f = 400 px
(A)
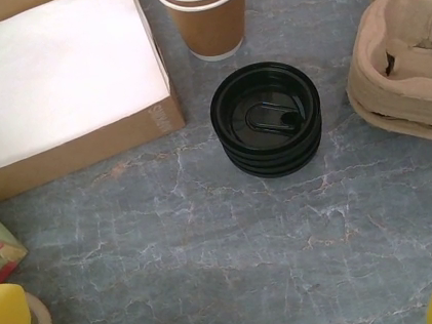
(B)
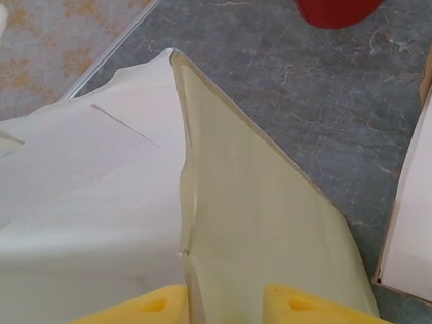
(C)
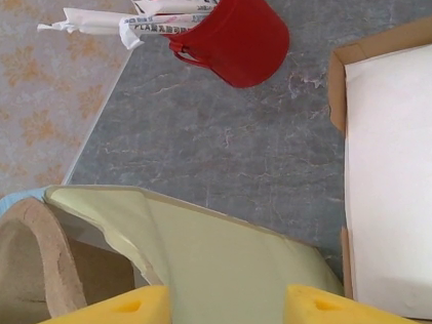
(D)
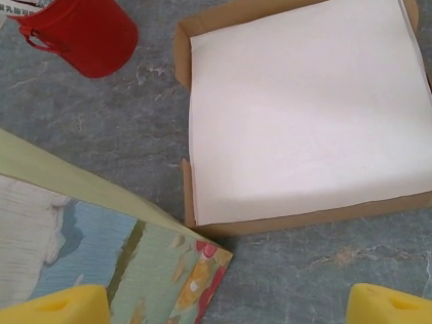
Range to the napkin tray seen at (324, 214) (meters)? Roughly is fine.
0.29 m.
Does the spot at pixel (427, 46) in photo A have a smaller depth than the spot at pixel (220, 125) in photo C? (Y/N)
Y.
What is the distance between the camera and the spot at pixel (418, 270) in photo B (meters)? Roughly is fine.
0.27 m.
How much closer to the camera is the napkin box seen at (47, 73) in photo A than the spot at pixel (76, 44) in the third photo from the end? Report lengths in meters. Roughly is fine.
0.17 m.
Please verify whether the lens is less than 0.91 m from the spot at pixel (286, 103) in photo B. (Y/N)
Y.
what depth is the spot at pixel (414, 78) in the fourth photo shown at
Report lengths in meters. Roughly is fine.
0.32 m.
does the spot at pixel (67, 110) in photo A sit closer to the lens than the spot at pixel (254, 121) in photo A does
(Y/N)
N.
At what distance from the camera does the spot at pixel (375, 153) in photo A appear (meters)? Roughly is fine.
0.36 m.
